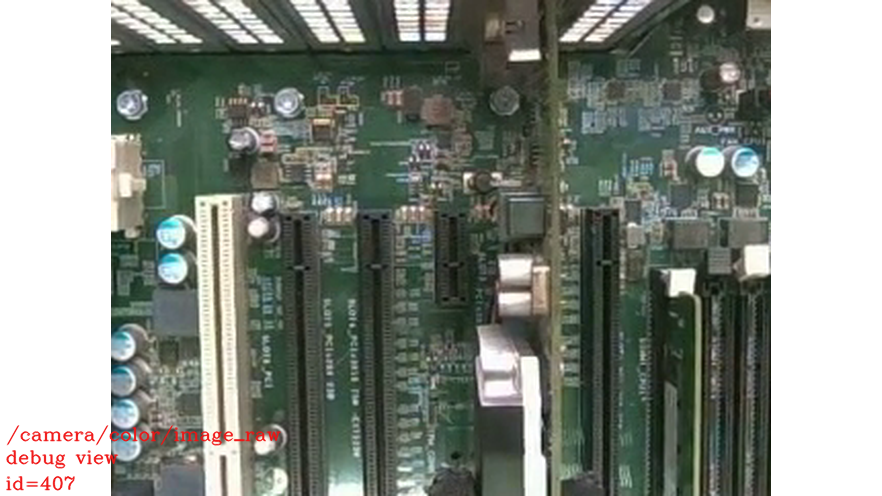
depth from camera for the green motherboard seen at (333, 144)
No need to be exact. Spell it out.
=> Twenty-two centimetres.
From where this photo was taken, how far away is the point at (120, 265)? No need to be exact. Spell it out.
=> Twenty-two centimetres.
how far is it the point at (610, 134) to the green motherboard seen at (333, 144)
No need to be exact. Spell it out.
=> Eight centimetres.
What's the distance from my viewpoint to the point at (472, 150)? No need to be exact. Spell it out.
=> Twenty-two centimetres.
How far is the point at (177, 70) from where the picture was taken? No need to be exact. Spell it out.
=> Twenty-two centimetres.
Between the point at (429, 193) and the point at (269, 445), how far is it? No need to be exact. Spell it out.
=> Eight centimetres.
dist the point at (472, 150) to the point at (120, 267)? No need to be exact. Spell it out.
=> Ten centimetres.
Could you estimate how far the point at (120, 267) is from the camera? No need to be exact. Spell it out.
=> Twenty-two centimetres.
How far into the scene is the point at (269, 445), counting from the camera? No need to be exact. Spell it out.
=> Twenty-two centimetres.
